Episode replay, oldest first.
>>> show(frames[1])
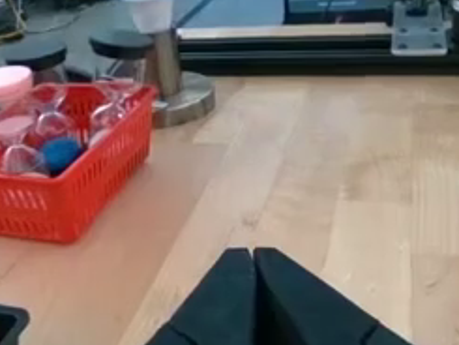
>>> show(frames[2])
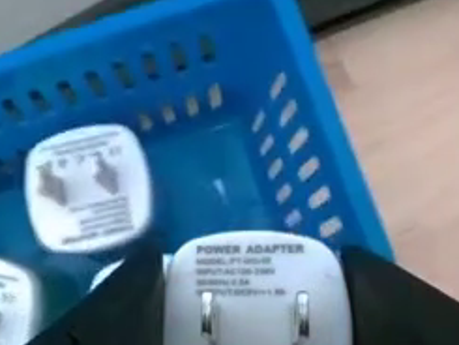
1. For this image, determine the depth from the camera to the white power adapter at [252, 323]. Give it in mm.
93 mm
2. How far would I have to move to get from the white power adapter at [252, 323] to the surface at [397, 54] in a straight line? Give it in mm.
120 mm
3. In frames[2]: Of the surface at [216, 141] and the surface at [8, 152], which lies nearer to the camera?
the surface at [8, 152]
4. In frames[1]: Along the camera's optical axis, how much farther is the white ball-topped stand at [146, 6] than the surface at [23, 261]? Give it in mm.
133 mm
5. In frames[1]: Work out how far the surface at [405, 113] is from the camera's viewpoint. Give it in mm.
511 mm
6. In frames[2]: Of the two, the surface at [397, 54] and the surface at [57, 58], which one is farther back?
the surface at [397, 54]
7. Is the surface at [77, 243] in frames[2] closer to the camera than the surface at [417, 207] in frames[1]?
yes
